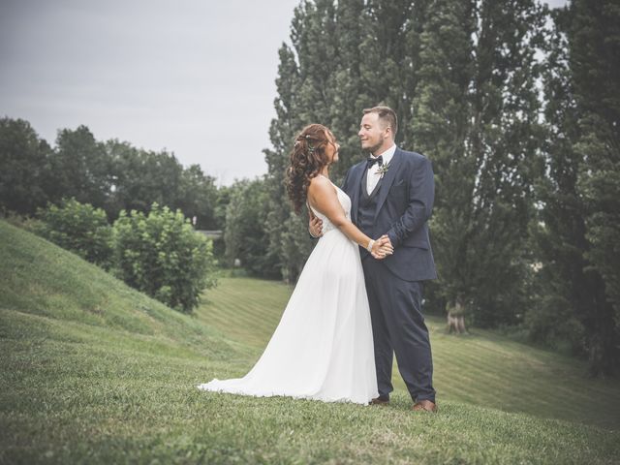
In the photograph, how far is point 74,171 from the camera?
55219 mm

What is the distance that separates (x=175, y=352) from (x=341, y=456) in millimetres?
8200

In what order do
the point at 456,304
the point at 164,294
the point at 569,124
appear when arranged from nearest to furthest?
1. the point at 569,124
2. the point at 164,294
3. the point at 456,304

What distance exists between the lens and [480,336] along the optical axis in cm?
2141

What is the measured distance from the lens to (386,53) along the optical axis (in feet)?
82.6

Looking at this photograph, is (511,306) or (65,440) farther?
(511,306)

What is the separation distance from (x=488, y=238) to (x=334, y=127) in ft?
36.8

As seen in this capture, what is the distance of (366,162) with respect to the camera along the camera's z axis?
5.07 meters

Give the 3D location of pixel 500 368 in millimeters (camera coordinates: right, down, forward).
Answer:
(5777, 4131, 16203)

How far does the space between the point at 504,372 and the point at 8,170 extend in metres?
47.9

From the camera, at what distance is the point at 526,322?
19469 millimetres

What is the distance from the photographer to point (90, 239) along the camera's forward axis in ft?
59.6

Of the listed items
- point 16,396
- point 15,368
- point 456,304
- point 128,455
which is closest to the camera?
point 128,455

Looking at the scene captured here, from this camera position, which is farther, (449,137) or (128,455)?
(449,137)

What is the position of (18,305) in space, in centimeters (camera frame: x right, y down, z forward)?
(-549, 138, 1006)

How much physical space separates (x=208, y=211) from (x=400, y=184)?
6503 centimetres

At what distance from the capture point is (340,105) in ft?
89.7

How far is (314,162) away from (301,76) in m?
32.0

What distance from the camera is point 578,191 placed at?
13898mm

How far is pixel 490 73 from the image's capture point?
793 inches

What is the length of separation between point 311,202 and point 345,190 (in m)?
0.46

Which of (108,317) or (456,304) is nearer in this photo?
(108,317)

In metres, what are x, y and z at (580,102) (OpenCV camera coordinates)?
(6.80, -3.27, 13.41)
